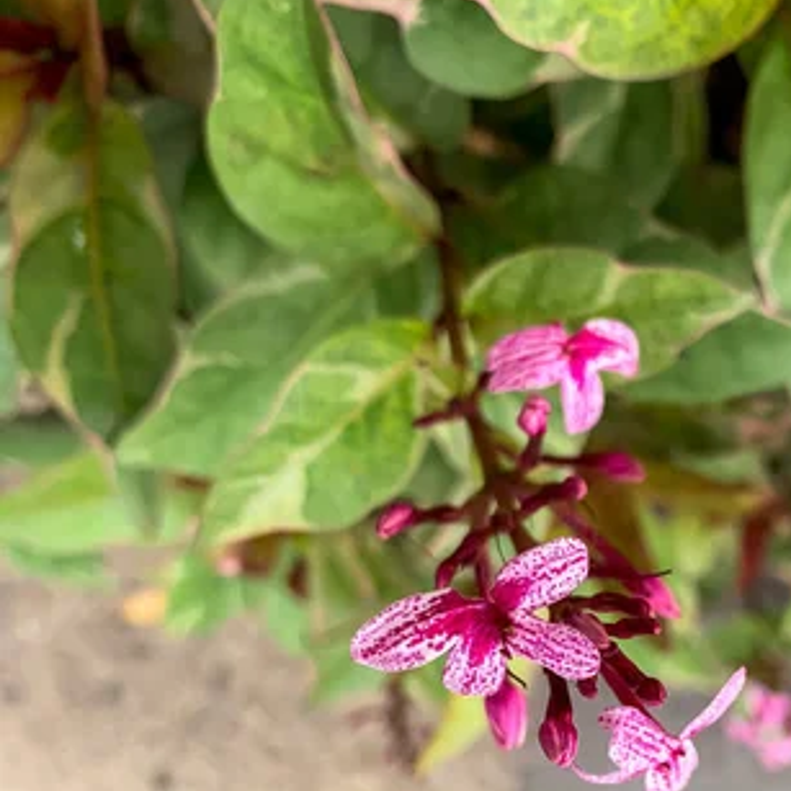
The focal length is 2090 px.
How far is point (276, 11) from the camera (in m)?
0.38
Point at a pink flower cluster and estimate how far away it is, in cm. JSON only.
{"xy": [547, 578], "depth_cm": 33.0}
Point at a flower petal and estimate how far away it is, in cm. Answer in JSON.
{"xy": [413, 632], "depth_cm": 33.3}
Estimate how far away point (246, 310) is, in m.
0.44
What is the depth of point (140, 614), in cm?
78.7
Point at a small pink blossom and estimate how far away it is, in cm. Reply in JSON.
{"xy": [488, 624], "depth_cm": 33.6}
